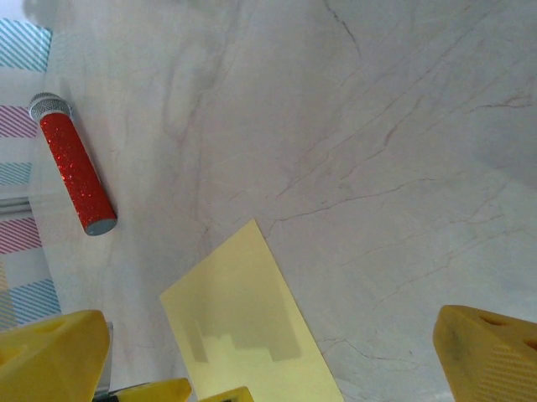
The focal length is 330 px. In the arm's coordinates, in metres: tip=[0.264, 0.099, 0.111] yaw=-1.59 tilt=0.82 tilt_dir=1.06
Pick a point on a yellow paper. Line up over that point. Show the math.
Yellow paper: at (241, 331)
Going straight down, the gripper lands at: (406, 254)
Offset right in the picture ≈ -0.132 m
Offset up in the picture ≈ -0.089 m
Picture right, in the arm's axes = (cos(yaw), sin(yaw)) = (cos(-1.59), sin(-1.59)) = (-0.019, -1.000)
Picture up, in the arm's axes = (-sin(yaw), cos(yaw)) = (1.000, -0.019)
Move = offset right · picture right + offset up · picture up = -0.132 · (-0.019, -1.000) + (-0.089) · (1.000, -0.019) = (-0.086, 0.134) m
Goal = tip + move = (0.264, 0.099) + (-0.086, 0.134) = (0.178, 0.233) m
Distance to move = √((-0.086)² + 0.134²) = 0.159 m
Lined up to begin with (within 0.02 m)? 0.159 ≥ 0.02, so no
